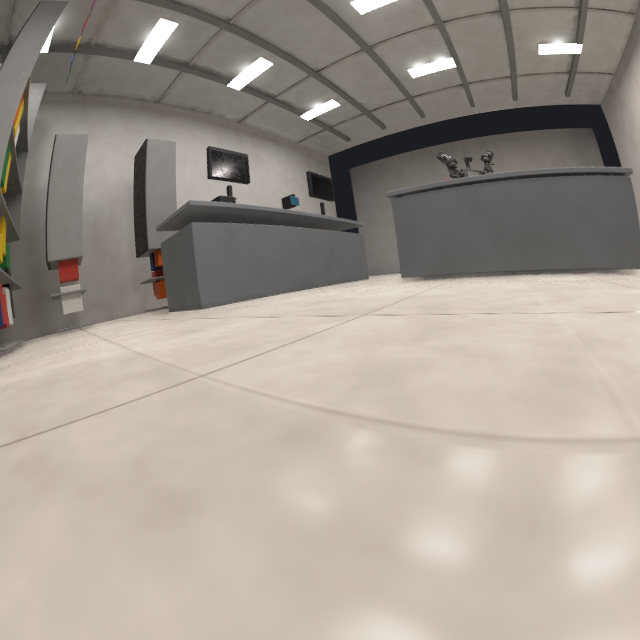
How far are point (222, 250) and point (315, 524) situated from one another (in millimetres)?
2459

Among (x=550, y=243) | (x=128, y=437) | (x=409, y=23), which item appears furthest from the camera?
(x=409, y=23)

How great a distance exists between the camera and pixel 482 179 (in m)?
1.848

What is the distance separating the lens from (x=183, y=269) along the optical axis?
225.6 cm

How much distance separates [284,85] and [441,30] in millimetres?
3045

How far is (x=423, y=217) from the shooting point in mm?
2274

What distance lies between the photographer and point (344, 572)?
0.276ft

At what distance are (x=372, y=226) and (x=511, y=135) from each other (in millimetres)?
5665

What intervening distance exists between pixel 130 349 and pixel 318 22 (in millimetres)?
4745

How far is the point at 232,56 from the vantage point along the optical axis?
2871mm

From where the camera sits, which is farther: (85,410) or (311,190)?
(311,190)

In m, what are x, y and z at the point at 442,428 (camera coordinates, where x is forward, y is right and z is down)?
(0.185, 0.092, 0.082)

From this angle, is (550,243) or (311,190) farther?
(311,190)

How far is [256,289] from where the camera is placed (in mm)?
2623

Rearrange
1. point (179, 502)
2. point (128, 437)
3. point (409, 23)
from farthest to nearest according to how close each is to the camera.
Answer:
point (409, 23) → point (128, 437) → point (179, 502)

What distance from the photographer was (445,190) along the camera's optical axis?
2.090m

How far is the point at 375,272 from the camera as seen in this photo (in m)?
9.368

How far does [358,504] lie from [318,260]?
336.9 centimetres

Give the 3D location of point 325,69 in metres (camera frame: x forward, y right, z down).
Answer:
(3.540, 0.098, -4.461)

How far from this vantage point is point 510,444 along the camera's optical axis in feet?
0.471

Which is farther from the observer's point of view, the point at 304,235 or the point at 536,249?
the point at 304,235

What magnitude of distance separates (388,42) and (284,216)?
142.70 inches

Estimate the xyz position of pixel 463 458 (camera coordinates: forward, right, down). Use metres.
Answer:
(0.146, 0.091, 0.088)
